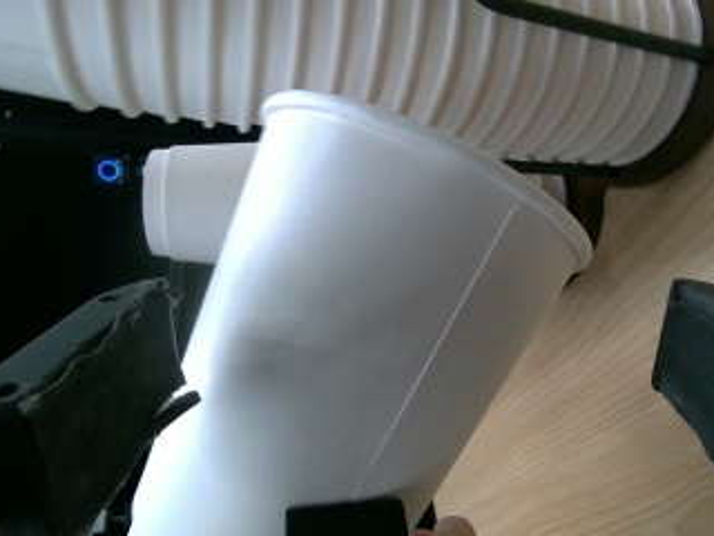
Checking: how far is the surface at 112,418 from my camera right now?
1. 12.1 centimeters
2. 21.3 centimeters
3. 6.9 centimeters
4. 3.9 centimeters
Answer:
3
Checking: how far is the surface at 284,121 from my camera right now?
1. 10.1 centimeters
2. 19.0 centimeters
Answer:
1
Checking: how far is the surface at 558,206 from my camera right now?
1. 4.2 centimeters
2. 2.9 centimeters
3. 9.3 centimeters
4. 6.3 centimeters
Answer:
3
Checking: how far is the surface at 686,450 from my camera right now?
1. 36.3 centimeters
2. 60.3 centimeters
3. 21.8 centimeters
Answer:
3
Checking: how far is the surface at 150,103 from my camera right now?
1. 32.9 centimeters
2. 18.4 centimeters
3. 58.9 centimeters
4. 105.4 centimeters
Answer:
2
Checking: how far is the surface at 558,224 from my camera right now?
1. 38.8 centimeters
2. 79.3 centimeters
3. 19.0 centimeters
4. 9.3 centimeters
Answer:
4
